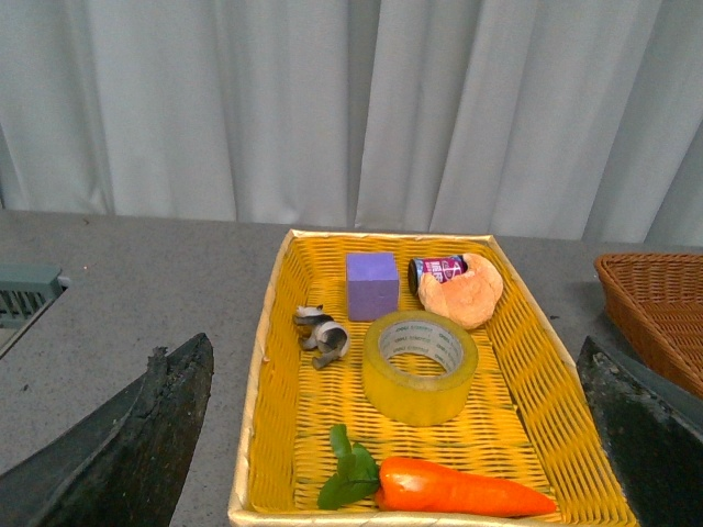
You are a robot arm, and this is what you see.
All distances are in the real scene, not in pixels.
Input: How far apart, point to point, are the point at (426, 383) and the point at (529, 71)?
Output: 47.4 cm
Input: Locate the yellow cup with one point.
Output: This photo doesn't show any yellow cup.
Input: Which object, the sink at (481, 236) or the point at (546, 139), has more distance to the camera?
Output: The camera can't see the sink from here.
